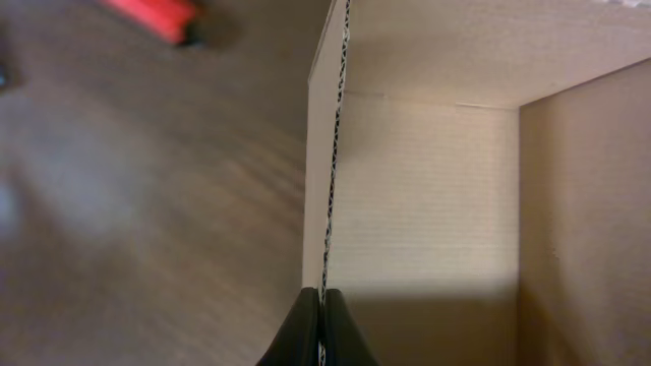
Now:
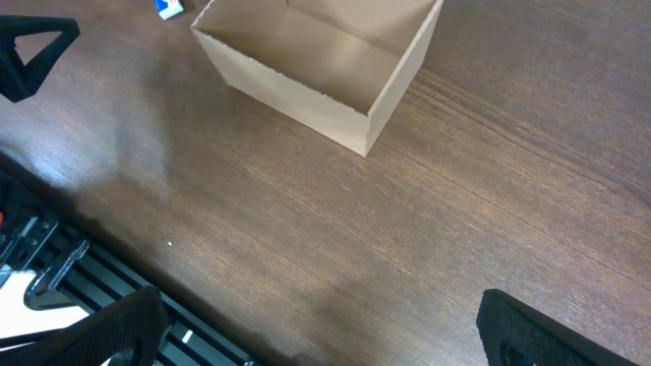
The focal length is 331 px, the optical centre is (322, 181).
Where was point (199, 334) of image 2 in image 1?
out of view
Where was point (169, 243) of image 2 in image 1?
out of view
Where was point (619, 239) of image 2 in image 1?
out of view
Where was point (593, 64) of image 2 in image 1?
out of view
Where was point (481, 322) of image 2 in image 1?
on the gripper
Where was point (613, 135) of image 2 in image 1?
out of view
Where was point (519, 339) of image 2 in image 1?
on the gripper
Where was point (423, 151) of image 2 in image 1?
out of view
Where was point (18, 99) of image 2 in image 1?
out of view
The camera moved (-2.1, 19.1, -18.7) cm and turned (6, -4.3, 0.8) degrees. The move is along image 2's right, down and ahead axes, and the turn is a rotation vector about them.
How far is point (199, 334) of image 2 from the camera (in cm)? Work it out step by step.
In image 1: out of view, so can't triangulate
Depth ≈ 32.2 cm
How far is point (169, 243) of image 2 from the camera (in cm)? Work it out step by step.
In image 1: out of view, so can't triangulate
Depth ≈ 36.4 cm
